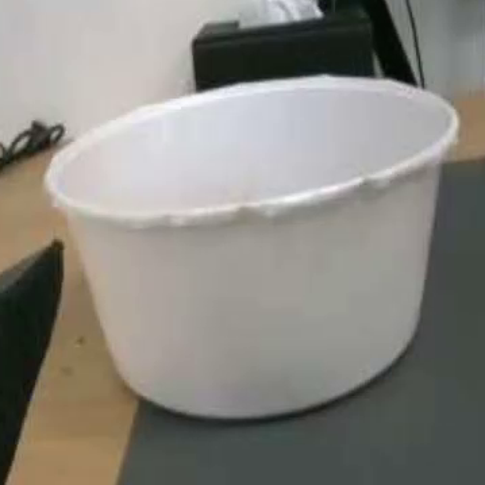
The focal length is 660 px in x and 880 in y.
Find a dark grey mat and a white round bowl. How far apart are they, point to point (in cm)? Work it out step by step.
Dark grey mat: pixel (451, 446), depth ~ 30.1 cm
White round bowl: pixel (262, 242), depth ~ 28.5 cm
Offset across the image ~ 11.1 cm
Depth offset = 30.1 - 28.5 = 1.6 cm
Straight-line distance = sqrt(offset across the image**2 + depth offset**2) = sqrt(11.1**2 + 1.6**2) = 11.2 cm
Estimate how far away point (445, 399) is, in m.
0.328
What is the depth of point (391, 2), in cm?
290.5
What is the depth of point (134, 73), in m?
0.861
